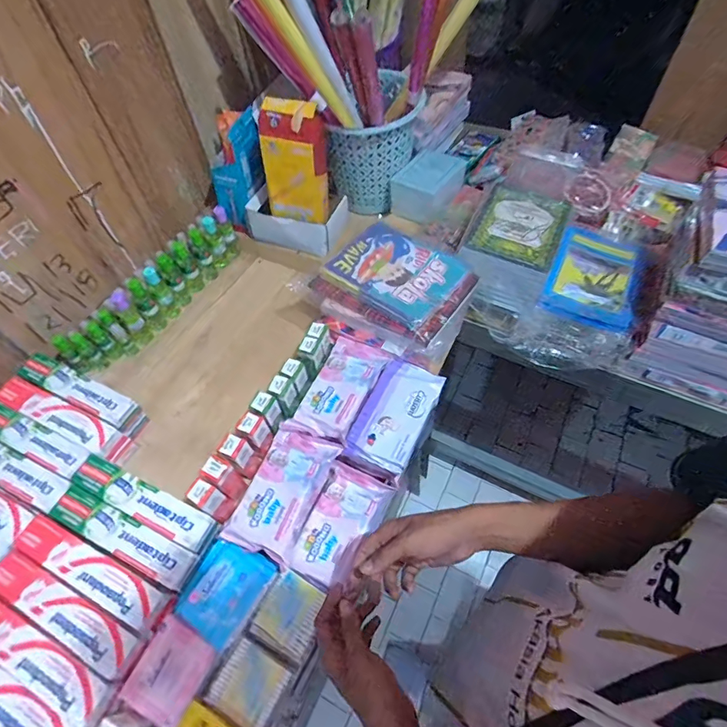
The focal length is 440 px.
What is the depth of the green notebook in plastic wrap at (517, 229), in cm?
80.3
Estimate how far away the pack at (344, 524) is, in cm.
62.7
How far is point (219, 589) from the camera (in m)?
0.532
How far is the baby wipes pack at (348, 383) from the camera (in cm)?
70.4
